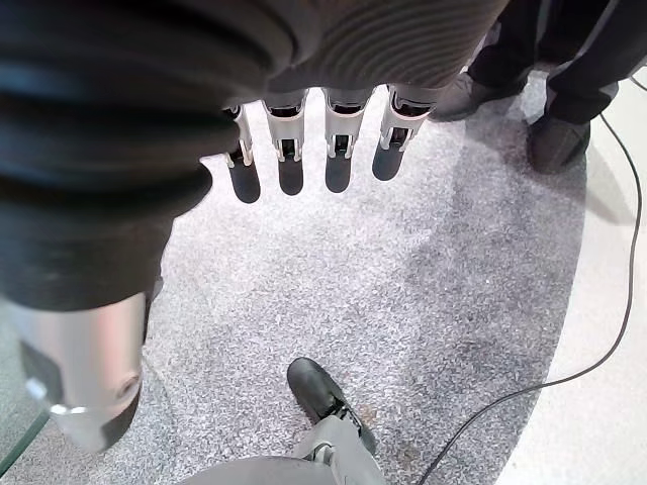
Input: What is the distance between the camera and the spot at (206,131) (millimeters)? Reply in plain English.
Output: The depth is 61 mm.
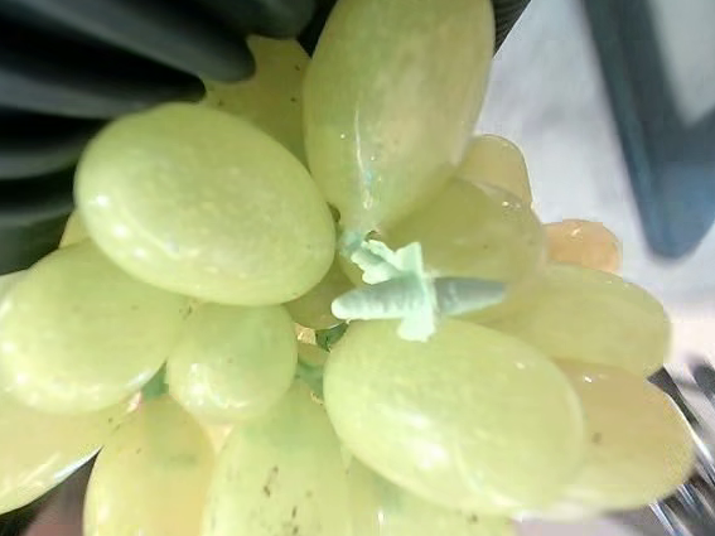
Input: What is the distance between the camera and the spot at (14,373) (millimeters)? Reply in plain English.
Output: The depth is 59 mm.
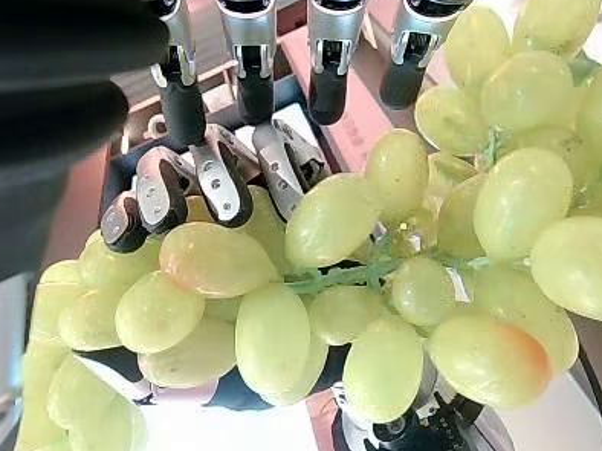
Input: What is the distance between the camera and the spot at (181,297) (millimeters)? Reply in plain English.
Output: The depth is 131 mm.
